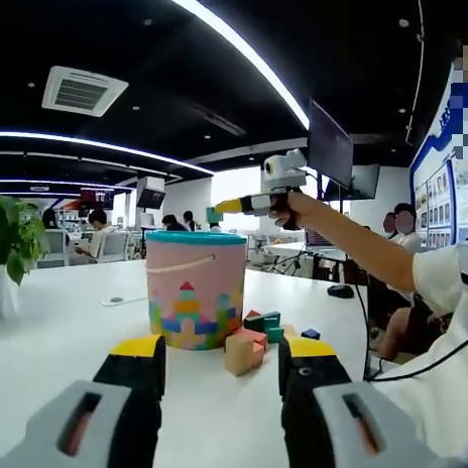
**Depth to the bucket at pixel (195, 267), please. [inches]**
Estimated at 13.0 inches.

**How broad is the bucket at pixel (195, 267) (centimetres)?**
Around 16.8 centimetres, I'd say.

